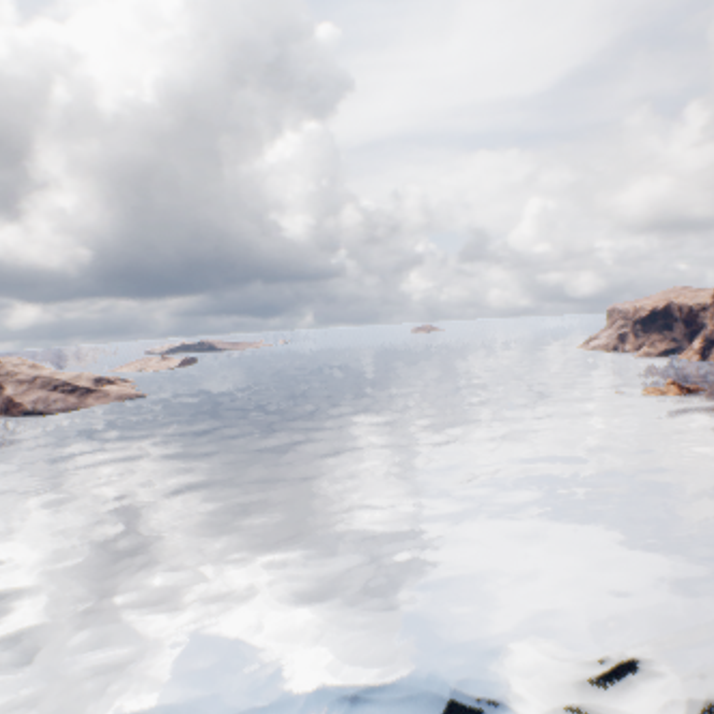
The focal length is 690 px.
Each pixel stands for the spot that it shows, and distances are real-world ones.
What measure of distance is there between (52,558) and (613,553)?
3965 cm

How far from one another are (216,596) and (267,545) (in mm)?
8881

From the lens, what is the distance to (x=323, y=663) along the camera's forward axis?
104 ft

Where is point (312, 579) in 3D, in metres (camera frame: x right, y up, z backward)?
(-2.83, -14.30, -42.07)

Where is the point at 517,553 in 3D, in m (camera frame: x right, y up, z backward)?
(10.61, -13.27, -44.17)

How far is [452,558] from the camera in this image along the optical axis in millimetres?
44150

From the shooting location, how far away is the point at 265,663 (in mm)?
31909

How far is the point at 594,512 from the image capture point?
5148 cm

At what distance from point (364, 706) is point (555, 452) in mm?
49199

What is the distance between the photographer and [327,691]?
2909 cm

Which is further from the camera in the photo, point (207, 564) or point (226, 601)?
point (207, 564)

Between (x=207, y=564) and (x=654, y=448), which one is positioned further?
(x=654, y=448)

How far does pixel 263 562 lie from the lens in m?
45.6

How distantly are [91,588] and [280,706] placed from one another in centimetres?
2038

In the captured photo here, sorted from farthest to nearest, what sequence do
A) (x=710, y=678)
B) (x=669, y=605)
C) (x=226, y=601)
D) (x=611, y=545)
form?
(x=611, y=545)
(x=226, y=601)
(x=669, y=605)
(x=710, y=678)

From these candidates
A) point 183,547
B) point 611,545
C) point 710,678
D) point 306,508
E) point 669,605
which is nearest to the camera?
point 710,678

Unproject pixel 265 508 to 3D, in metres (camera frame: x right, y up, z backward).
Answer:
(-7.97, -13.48, -58.51)

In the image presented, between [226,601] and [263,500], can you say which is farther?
[263,500]

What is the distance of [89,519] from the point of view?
58771 millimetres

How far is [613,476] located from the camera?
6145 cm

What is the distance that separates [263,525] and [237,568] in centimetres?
914

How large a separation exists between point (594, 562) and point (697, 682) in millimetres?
14033

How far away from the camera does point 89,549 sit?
5067 centimetres
